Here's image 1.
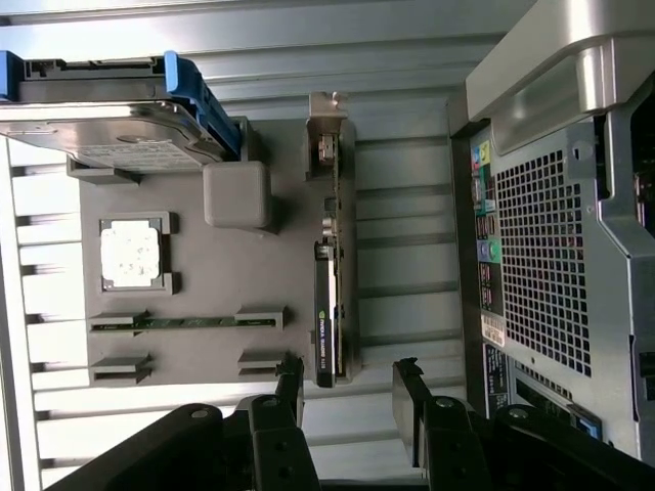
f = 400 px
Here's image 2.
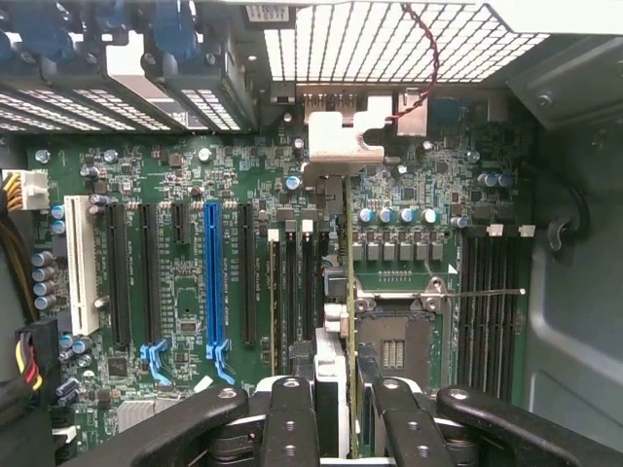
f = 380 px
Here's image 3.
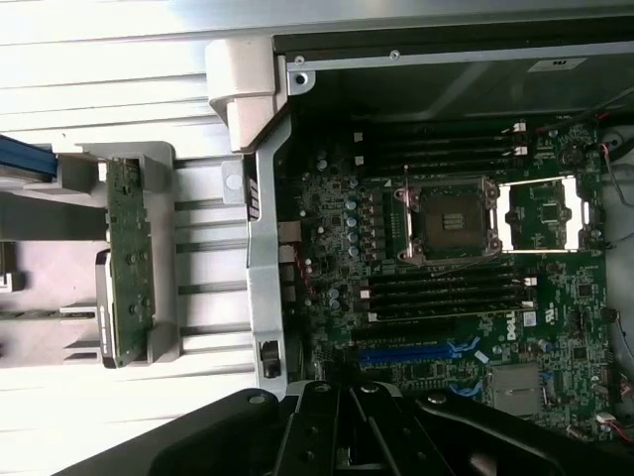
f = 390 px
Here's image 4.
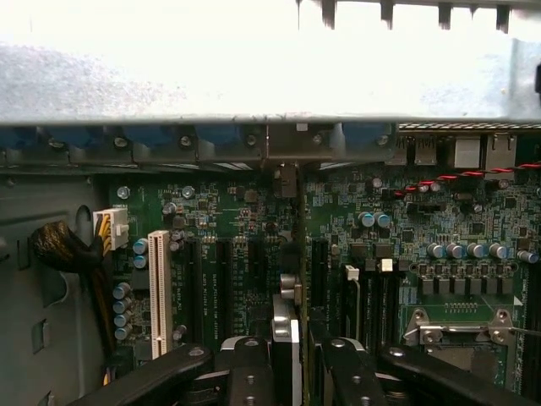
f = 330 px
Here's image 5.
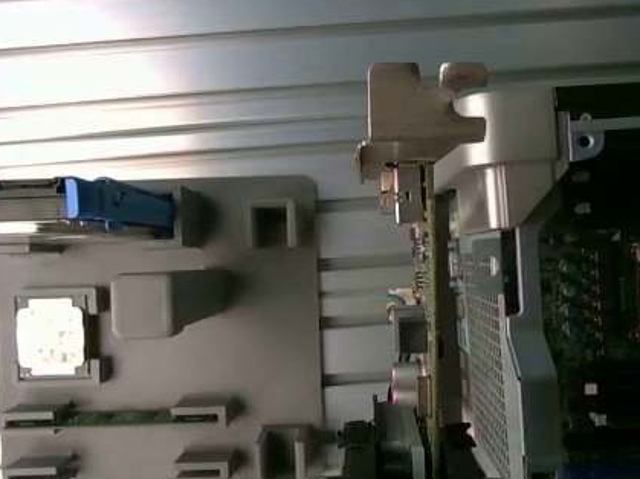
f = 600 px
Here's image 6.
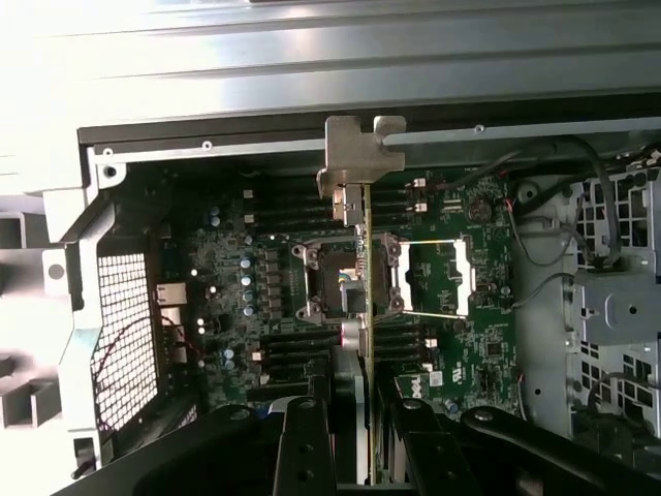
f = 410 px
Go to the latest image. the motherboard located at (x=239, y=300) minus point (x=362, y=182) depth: 22 cm.
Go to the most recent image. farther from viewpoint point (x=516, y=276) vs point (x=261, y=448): Point (x=516, y=276).
